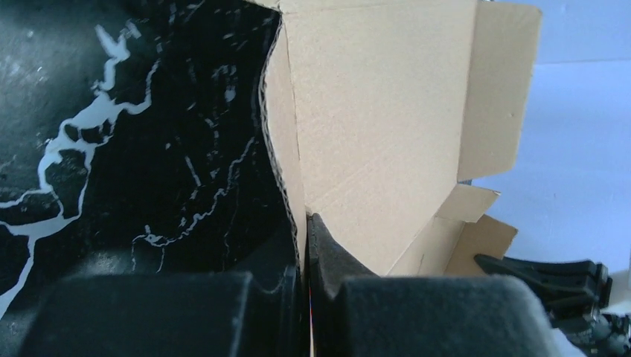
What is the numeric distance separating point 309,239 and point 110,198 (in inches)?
3.38

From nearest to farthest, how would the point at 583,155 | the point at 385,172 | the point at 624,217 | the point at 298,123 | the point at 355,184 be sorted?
the point at 298,123 < the point at 355,184 < the point at 385,172 < the point at 624,217 < the point at 583,155

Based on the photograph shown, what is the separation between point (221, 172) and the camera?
0.173m

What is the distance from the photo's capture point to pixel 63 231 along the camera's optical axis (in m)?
0.120

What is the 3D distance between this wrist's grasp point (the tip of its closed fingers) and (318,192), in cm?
2.7

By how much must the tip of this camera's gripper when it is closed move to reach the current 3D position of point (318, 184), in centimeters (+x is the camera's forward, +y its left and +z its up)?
(2.3, -0.7, 1.6)

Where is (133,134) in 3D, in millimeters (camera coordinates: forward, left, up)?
(134, 74, 20)

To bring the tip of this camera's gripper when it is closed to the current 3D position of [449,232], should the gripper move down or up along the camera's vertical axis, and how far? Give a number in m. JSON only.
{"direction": "down", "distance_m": 0.054}

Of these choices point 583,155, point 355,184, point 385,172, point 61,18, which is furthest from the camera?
point 583,155

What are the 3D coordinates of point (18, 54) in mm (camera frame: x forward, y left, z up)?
(102, 94, 41)

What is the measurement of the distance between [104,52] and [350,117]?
0.403 ft

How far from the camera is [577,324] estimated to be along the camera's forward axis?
1.167ft

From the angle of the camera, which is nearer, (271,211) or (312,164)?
(312,164)

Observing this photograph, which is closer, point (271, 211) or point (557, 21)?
point (271, 211)

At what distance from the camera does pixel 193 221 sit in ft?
0.539

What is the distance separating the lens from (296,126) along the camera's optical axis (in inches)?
6.03

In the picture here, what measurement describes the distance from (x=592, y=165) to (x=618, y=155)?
4.2 cm

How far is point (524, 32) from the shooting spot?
28.3 cm

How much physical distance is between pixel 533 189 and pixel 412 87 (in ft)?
1.934

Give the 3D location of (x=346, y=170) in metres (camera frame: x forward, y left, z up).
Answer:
(0.192, -0.022, 0.006)

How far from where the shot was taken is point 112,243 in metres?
0.135

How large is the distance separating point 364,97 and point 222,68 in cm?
8.5

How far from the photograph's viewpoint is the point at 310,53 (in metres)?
0.154

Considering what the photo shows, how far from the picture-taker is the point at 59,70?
11.1cm

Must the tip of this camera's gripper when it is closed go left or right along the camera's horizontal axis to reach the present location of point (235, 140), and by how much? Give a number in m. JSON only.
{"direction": "left", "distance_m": 0.038}

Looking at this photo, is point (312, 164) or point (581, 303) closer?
point (312, 164)

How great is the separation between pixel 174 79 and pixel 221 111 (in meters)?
0.029
